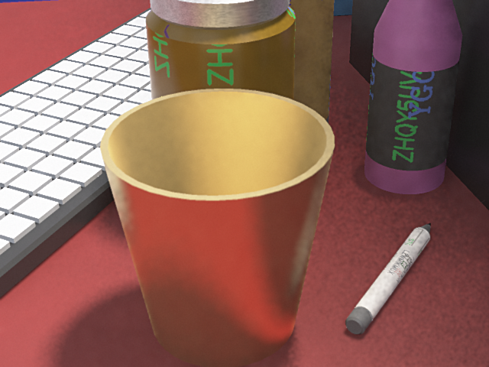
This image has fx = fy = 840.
Say which is nearer to the lens: the cup at (223, 245) or the pen at (387, 280). Reply in plain English. In the depth comparison of the cup at (223, 245) and the pen at (387, 280), the closer one is the cup.
Say which is nearer to the lens: the spot at (16, 103) or the spot at (37, 62). Reply in plain English. In the depth comparison of the spot at (16, 103) and the spot at (37, 62), the closer one is the spot at (16, 103).
Say which is nearer to the lens: the spot at (272, 271) or the spot at (325, 214). Reply in plain English. In the depth comparison of the spot at (272, 271) and the spot at (325, 214), the closer one is the spot at (272, 271).
Say which is nearer to the lens: the spot at (67, 50) or the spot at (229, 28). Reply in plain English. In the depth comparison of the spot at (67, 50) and the spot at (229, 28), the closer one is the spot at (229, 28).
please estimate depth for the spot at (120, 92)
(in inches) Reply in plain English. The camera is separated from the spot at (120, 92) by 21.2 inches.
Judging from the image, how far is the pen at (387, 280) from the cup at (223, 245) (inches)? Reply in plain English. Going straight from the pen at (387, 280) to the cup at (223, 245) covers 4.3 inches.
How much is the distance from the spot at (16, 103) to the spot at (120, 92) (inches)? Reply in plain English. The straight-line distance between the spot at (16, 103) and the spot at (120, 92) is 2.6 inches.
How far do you reckon the spot at (272, 271) is from the spot at (229, 28) (inches)? Reply in plain English. In the real scene, the spot at (272, 271) and the spot at (229, 28) are separated by 4.7 inches, point to point.
